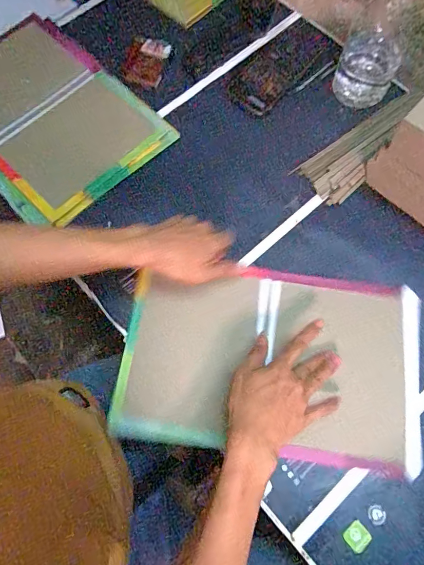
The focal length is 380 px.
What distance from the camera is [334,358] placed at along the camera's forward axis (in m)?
0.475

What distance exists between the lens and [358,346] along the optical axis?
0.500m

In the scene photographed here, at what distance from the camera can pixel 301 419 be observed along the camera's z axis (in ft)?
1.381

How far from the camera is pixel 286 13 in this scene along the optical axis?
70.4 cm

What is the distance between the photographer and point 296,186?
0.581 m

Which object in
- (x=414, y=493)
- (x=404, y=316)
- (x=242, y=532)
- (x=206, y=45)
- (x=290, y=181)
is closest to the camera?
(x=242, y=532)

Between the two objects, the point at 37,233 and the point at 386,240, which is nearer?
the point at 37,233

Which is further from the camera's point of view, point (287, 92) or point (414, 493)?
point (287, 92)

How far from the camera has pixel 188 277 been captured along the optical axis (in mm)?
451

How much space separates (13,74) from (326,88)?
0.553 m

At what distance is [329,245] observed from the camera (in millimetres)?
546

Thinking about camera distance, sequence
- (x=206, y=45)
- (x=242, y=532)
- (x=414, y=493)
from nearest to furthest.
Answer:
(x=242, y=532) < (x=414, y=493) < (x=206, y=45)

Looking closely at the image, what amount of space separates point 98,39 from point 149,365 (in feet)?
1.888

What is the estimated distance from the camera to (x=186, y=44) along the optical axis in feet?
2.157

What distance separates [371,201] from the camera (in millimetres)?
561

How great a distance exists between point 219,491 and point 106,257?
263 mm

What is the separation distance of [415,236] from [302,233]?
0.520 feet

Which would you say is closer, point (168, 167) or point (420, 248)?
point (420, 248)

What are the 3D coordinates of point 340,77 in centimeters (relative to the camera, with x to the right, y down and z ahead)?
(21.6, -34.6, 63.4)

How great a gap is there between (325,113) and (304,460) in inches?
21.11

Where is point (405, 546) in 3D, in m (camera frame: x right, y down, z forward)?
(0.215, 0.295, 0.418)

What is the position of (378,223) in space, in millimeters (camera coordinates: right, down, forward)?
(244, -86, 550)

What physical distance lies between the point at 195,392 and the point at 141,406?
0.071 metres
